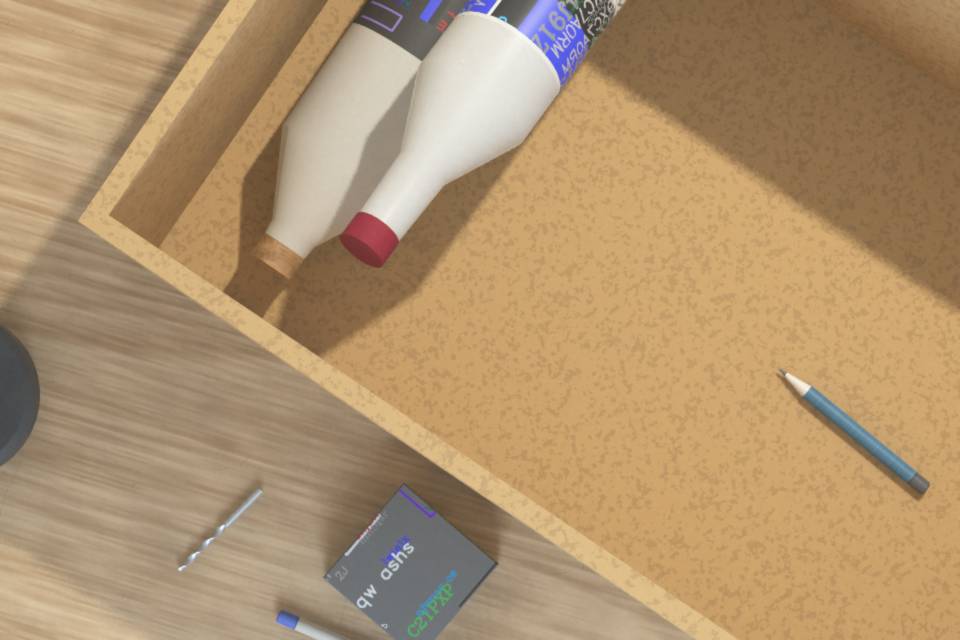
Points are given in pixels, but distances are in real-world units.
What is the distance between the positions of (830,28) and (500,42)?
0.933ft

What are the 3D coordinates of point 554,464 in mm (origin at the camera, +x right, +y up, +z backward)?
(48, -93, -1666)

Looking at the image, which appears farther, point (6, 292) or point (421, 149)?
point (6, 292)

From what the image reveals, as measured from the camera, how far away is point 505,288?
5.493 ft

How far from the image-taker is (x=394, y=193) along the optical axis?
1.490m

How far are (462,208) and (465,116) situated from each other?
0.613ft

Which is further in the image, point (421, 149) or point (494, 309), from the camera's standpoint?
point (494, 309)

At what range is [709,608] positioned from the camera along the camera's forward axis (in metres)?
1.660

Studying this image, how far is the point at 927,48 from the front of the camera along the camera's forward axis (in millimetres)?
1623

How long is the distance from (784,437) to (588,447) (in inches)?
4.98

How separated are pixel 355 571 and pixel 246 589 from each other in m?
0.078

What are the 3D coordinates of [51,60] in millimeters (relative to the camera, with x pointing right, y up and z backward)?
(-279, 169, -1687)

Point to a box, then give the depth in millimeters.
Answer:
[410, 569], 1635 millimeters

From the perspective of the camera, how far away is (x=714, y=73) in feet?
5.526

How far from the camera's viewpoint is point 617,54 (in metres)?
1.685

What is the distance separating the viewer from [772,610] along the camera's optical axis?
1.660 meters

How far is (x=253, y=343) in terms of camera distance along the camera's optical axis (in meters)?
1.674
